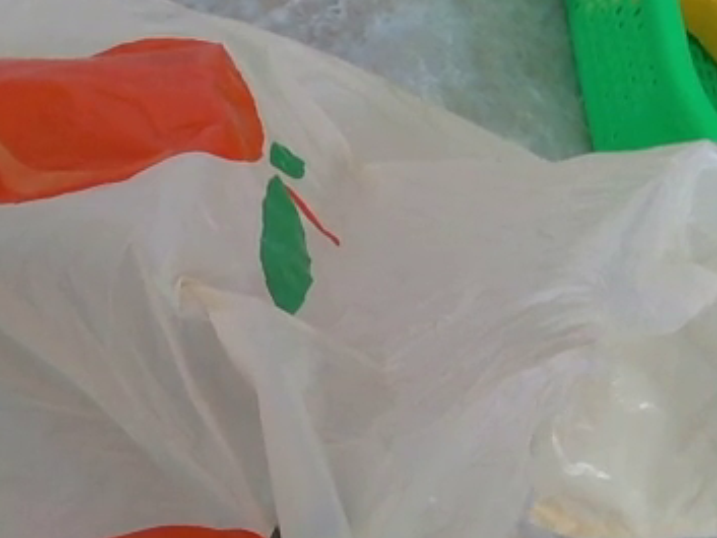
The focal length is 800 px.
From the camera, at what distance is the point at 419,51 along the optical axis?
401 mm

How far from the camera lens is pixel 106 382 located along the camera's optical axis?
229mm

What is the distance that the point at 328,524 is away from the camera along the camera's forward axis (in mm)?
87

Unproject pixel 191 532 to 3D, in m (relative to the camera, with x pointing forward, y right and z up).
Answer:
(0.219, -0.047, -0.074)

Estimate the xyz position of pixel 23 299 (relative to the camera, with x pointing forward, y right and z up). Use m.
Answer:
(0.237, -0.103, -0.009)

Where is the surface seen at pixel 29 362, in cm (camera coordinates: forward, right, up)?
(24.3, -10.3, -2.9)

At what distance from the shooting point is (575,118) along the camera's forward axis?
0.42 meters

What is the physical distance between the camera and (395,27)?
0.40 m

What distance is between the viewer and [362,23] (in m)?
0.40

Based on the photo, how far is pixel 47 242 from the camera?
23.4 cm

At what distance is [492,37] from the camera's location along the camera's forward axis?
42.3 centimetres

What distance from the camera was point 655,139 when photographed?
339mm
